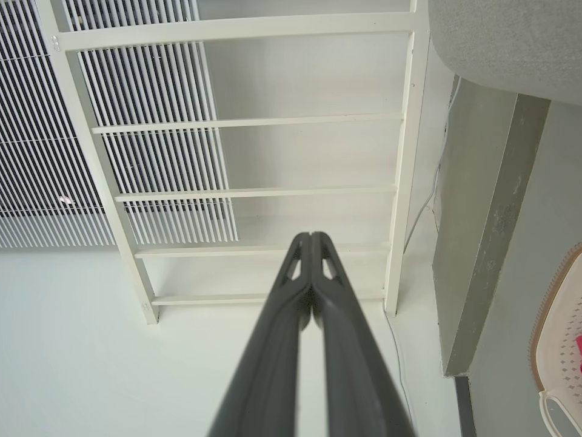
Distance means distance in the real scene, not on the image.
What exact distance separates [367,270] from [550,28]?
91.7 centimetres

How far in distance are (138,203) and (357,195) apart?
72.3cm

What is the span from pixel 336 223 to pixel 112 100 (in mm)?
788

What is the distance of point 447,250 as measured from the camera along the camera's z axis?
91.4 centimetres

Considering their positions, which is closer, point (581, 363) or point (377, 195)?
point (581, 363)

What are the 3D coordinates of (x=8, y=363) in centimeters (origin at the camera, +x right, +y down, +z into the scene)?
(-101.0, 51.8, 105.1)

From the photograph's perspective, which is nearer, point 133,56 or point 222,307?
point 133,56

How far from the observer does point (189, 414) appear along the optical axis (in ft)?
3.12

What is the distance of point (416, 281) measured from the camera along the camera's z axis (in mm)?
1027

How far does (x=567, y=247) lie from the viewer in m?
0.52

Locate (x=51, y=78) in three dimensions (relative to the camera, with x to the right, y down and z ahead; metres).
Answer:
(-0.694, -0.406, 0.857)

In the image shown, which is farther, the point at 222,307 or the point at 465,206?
the point at 222,307

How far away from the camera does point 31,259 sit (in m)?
1.18

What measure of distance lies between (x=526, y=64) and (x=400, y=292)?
2.960ft

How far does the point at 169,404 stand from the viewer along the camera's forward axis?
96.7 centimetres

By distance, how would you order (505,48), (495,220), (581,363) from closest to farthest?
(505,48)
(581,363)
(495,220)

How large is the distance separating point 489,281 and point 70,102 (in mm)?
1174

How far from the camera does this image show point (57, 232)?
1.16 metres

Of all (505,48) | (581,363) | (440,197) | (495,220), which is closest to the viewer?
(505,48)

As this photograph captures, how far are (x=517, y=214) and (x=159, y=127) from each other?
2.989ft

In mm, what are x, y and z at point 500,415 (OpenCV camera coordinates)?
(562, 529, 751)

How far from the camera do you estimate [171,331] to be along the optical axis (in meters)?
1.05

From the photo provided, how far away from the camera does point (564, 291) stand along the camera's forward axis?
15.90 inches
